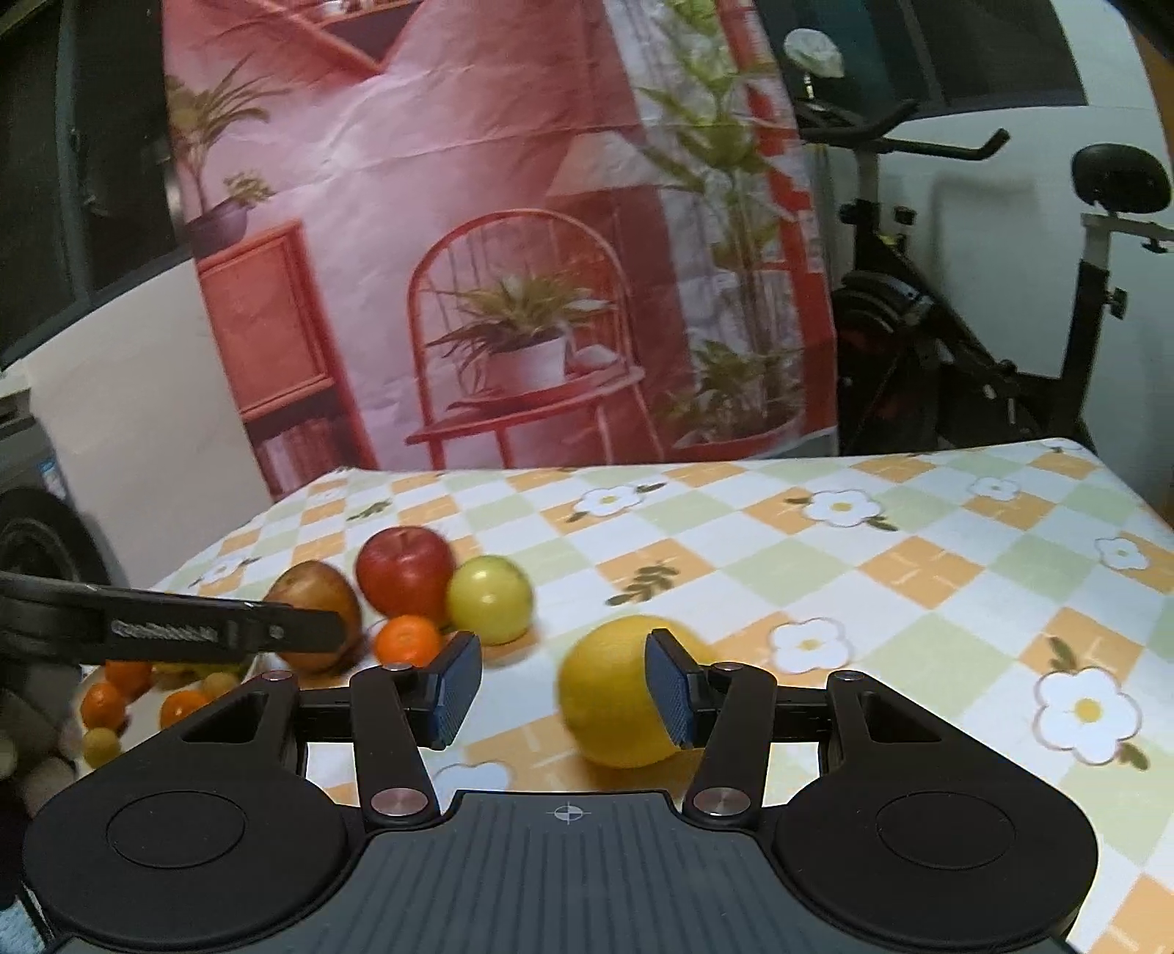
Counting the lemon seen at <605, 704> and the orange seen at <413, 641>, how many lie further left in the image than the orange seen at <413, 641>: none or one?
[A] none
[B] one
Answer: [A] none
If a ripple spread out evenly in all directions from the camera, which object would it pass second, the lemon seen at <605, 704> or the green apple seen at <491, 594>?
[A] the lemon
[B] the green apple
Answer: [B] the green apple
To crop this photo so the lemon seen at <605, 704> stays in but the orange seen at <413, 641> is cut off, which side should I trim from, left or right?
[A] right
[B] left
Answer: [B] left
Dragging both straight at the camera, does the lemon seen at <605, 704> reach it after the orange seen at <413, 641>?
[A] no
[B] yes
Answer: [A] no
